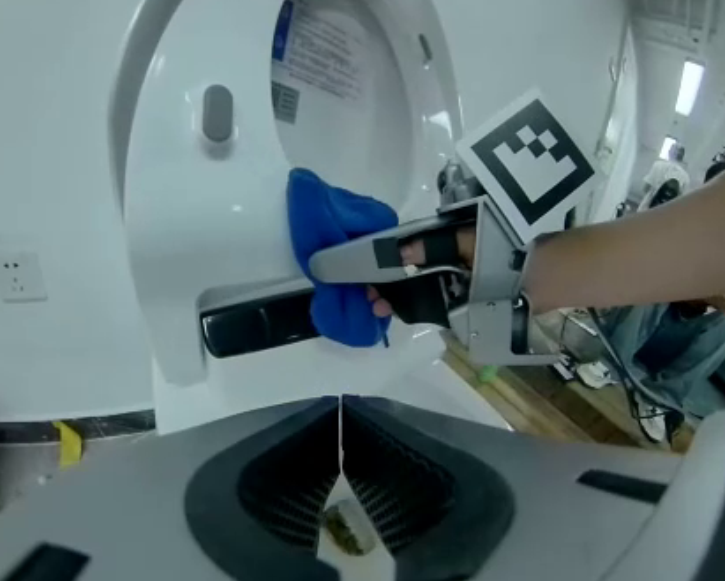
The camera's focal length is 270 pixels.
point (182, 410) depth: 18.4 centimetres
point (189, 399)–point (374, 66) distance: 44.5 centimetres
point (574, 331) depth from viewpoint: 105.6 centimetres
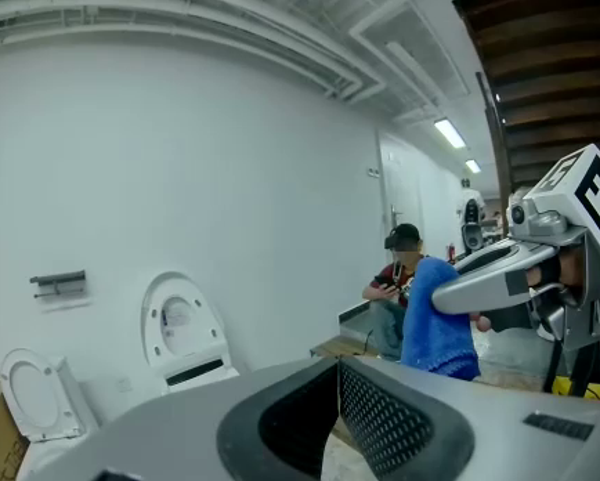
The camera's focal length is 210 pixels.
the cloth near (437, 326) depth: 14.4 centimetres
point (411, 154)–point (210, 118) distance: 288.3 centimetres
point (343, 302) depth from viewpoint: 188.3 centimetres
